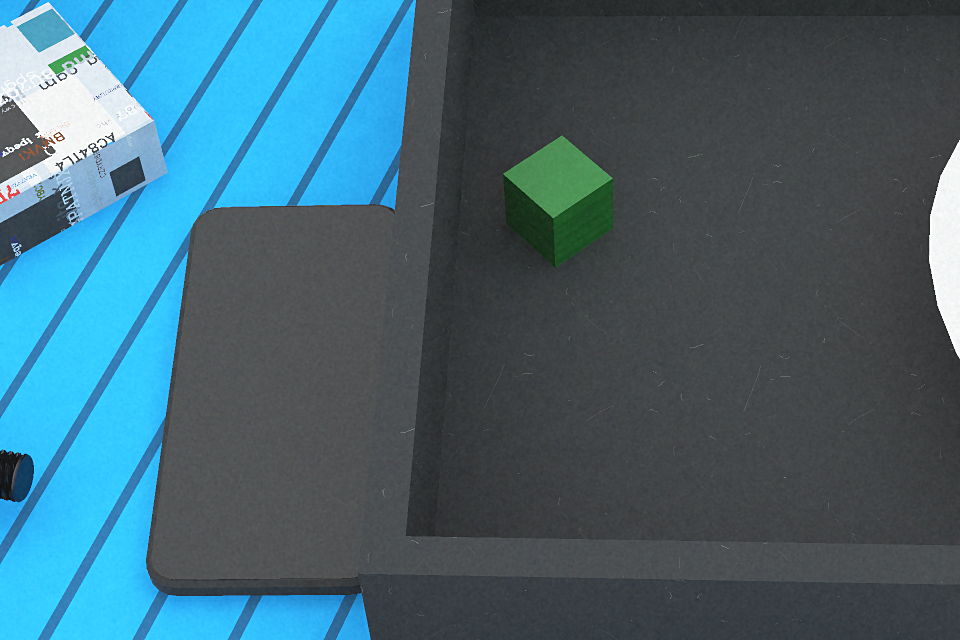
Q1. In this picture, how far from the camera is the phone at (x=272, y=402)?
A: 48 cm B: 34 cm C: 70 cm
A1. C

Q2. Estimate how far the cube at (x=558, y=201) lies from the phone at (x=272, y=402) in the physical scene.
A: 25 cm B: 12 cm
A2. B

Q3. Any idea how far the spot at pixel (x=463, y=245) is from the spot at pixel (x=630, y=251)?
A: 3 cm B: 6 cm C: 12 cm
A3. B

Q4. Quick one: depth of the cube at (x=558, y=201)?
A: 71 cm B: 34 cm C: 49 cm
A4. A

